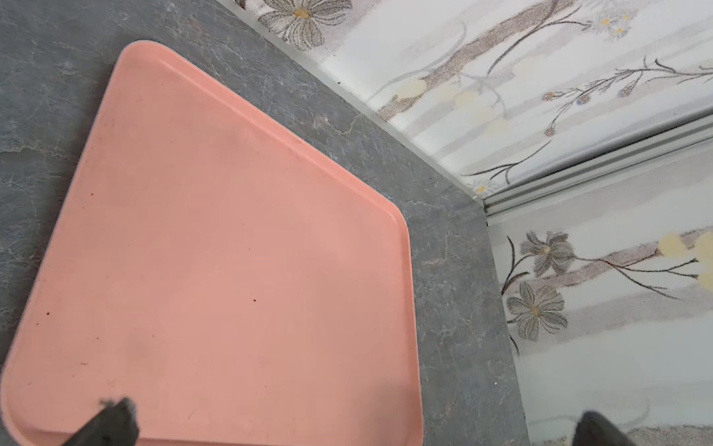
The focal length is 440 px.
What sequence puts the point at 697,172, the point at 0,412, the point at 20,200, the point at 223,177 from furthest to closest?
the point at 697,172
the point at 223,177
the point at 20,200
the point at 0,412

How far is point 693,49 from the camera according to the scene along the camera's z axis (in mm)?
615

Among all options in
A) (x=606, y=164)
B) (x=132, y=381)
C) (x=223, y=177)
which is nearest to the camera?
(x=132, y=381)

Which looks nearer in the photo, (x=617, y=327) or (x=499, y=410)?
(x=499, y=410)

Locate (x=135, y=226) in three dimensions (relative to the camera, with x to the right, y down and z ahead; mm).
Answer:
(-149, 1, 297)

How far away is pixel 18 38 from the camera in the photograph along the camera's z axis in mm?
270

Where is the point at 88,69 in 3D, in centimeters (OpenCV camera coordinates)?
(-19.0, -10.3, 30.0)

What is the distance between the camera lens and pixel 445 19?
0.536m

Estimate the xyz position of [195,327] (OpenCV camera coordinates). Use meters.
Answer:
(-0.112, 0.066, 0.315)

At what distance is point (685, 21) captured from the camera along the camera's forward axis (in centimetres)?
57.0

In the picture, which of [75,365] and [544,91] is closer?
[75,365]

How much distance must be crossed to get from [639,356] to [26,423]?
2.649 feet

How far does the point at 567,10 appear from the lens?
1.780 ft

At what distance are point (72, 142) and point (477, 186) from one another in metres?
0.759

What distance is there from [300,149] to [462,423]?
1.237 feet

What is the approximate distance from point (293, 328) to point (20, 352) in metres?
0.197

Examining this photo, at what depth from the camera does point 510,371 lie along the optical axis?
29.38 inches

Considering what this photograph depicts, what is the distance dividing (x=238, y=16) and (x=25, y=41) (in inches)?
9.53

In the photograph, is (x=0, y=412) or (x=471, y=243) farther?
(x=471, y=243)

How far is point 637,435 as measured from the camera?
2.351ft

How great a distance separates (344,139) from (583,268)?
0.537m

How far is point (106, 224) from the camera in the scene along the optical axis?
0.282m

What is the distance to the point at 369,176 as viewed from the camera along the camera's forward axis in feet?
1.855
